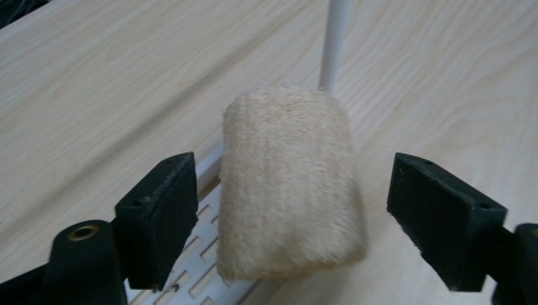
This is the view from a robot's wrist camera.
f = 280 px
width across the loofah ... 5 centimetres
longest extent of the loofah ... 7 centimetres
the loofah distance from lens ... 10 centimetres
